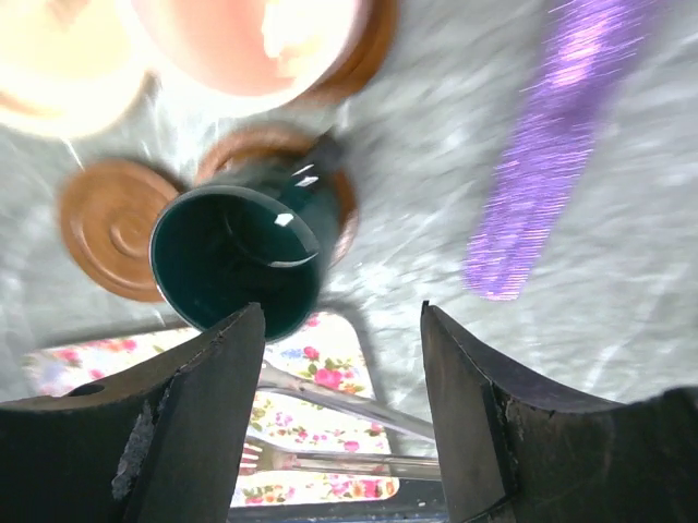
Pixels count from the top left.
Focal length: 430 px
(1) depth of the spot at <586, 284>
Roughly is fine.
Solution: 29 centimetres
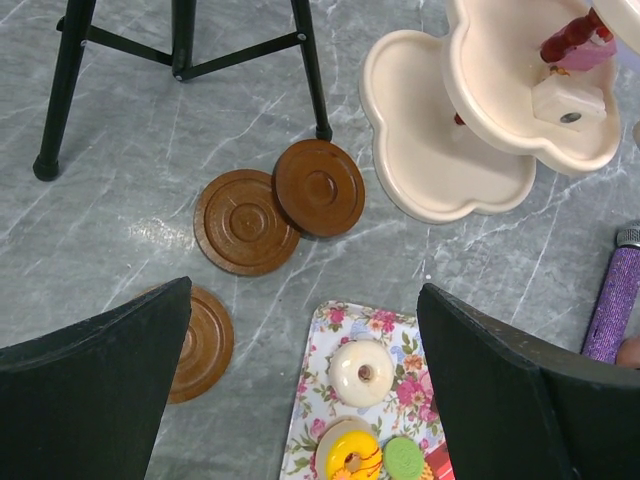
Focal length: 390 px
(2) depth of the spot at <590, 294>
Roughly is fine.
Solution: 57 centimetres
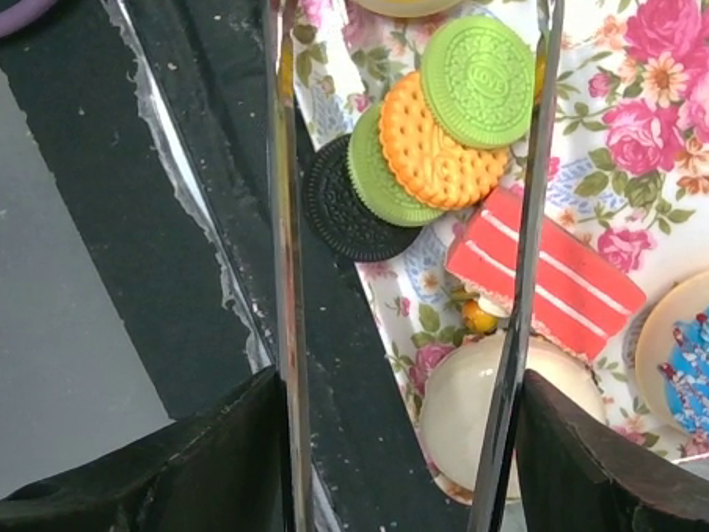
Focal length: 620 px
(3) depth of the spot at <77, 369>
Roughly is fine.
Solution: 28 centimetres
